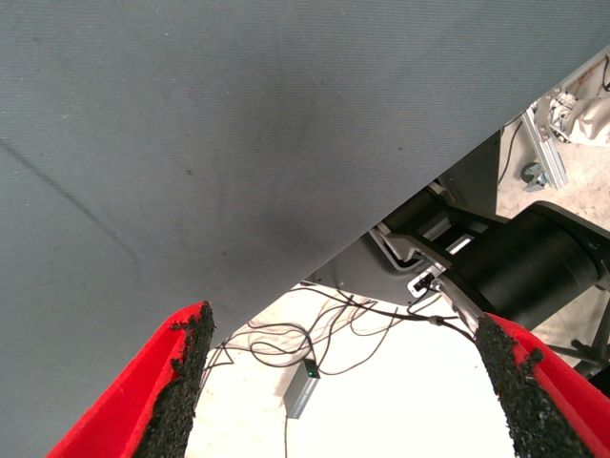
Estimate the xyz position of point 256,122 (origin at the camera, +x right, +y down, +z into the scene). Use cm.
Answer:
(-2.6, -5.2, 17.4)

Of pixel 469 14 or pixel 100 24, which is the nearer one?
pixel 100 24

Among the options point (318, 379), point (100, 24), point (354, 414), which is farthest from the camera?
point (354, 414)

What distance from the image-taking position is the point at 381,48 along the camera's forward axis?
0.568ft

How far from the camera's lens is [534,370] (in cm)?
7.2

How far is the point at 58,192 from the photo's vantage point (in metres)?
0.165

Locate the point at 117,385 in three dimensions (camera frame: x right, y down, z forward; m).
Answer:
(-0.035, 0.027, 0.065)

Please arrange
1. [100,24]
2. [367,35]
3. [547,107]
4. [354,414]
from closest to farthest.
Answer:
[100,24] → [367,35] → [547,107] → [354,414]

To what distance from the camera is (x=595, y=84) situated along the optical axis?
1195 millimetres

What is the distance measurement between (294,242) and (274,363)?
1236mm

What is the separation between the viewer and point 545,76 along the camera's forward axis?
0.652 ft

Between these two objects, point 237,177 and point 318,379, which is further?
point 318,379

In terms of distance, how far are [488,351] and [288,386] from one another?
1.433 meters

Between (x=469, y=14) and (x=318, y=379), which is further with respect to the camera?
(x=318, y=379)

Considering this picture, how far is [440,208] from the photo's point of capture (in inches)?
30.32

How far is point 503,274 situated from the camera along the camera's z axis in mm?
444

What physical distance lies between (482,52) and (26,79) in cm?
20.6

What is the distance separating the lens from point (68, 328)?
192mm

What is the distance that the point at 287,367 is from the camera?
1.363 metres

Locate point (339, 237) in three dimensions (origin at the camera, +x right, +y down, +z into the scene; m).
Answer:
(0.016, 0.002, 0.209)

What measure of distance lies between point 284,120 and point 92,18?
0.085 metres

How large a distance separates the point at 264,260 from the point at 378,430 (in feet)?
5.420

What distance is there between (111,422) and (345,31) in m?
0.169
